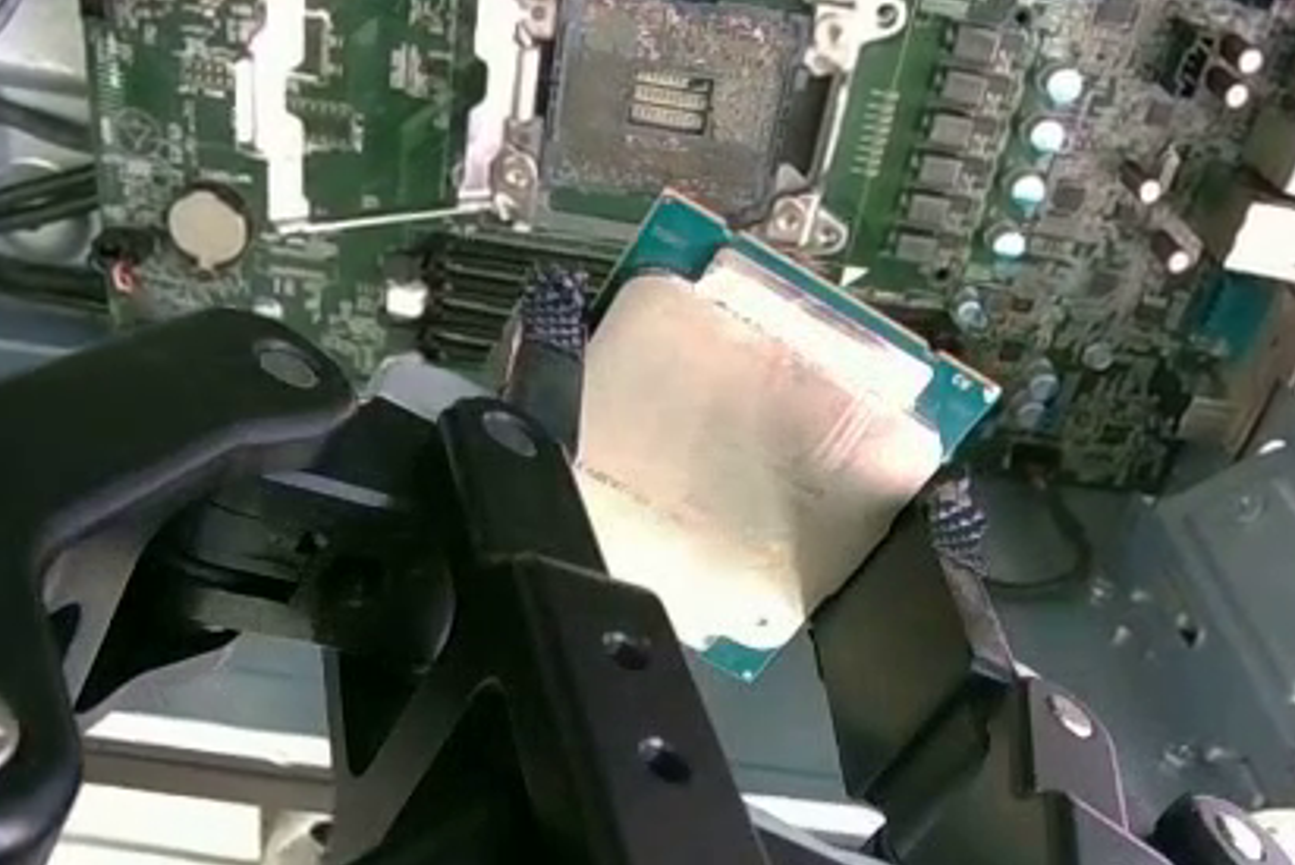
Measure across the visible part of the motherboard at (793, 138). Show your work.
Actual size ≈ 28.8 cm
Opposite edges: (99, 138), (1249, 138)
Size in the image = 1249 - 99 = 1150 px
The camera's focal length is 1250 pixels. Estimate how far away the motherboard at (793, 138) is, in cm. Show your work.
Distance from the camera = focal length · actual size / size in the image = 1250 · 28.8 / 1150 = 31.3 cm
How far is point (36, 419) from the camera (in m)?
0.084
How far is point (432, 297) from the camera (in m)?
0.331
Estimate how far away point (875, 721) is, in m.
0.138
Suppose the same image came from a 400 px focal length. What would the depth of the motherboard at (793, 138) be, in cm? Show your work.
Distance from the camera = focal length · actual size / size in the image = 400 · 28.8 / 1150 = 10.0 cm
